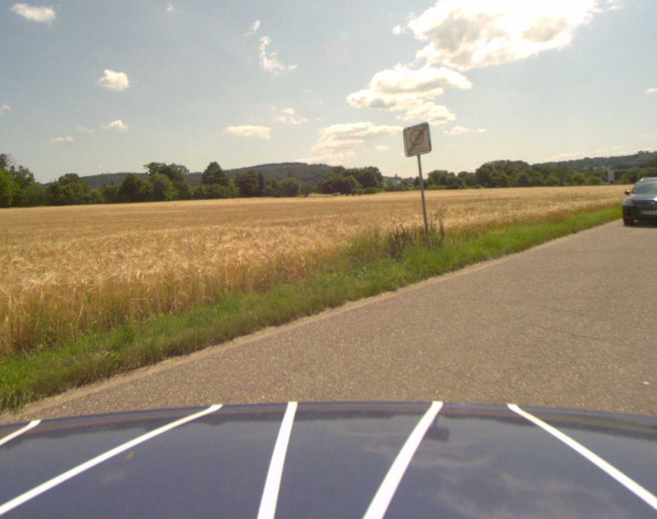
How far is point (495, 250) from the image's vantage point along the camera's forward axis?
972 centimetres

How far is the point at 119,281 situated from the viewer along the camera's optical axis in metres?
5.91

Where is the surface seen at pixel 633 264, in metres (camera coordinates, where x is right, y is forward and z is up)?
(5.93, 9.09, -0.01)

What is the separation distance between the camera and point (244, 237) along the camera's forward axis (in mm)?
10178

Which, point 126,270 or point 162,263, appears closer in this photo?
point 126,270

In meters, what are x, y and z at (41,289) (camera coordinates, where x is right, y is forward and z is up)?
(-3.82, 5.51, -0.39)

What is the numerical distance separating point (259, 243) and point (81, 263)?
3.45 m

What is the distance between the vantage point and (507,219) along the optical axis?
579 inches

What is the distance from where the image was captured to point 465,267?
326 inches

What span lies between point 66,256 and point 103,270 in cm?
160

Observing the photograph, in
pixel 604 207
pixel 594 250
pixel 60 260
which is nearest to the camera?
pixel 60 260

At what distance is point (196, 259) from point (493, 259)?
5.91 meters

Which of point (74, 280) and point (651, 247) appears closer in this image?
point (74, 280)

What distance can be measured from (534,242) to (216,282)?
813 cm

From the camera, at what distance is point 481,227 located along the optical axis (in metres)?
13.0

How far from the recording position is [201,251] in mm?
8313

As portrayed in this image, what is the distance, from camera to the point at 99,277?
243 inches

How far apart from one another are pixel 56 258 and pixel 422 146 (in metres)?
7.53

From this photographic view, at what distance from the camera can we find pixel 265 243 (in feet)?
30.8

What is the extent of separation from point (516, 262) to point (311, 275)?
15.0 feet

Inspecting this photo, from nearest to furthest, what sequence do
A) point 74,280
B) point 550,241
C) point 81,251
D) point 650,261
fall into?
1. point 74,280
2. point 81,251
3. point 650,261
4. point 550,241

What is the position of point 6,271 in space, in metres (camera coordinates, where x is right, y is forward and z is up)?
(-5.03, 6.39, -0.19)

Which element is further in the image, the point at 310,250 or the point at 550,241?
the point at 550,241
